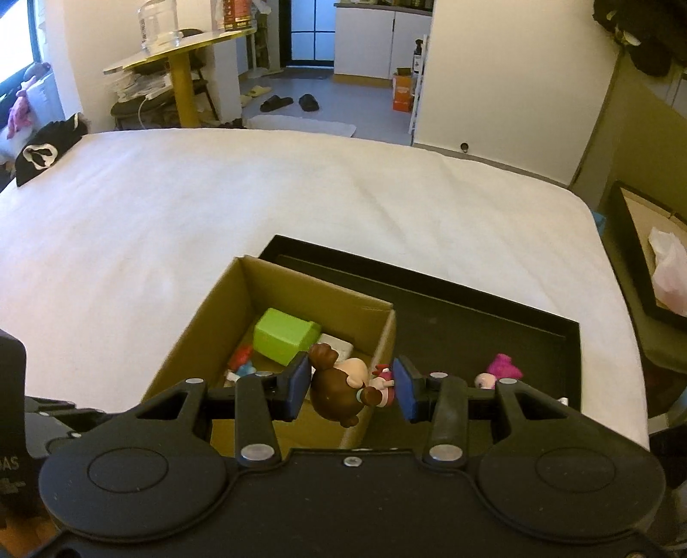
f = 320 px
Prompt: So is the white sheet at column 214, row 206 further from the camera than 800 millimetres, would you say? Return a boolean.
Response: False

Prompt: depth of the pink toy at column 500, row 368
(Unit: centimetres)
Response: About 29.7 centimetres

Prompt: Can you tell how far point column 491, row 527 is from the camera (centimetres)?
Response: About 3.6 centimetres

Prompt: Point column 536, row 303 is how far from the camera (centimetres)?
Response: About 39.3 centimetres

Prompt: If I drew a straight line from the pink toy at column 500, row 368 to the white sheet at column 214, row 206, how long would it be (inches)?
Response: About 19.0 inches

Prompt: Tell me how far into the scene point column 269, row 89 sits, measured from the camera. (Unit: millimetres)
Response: About 2159 millimetres

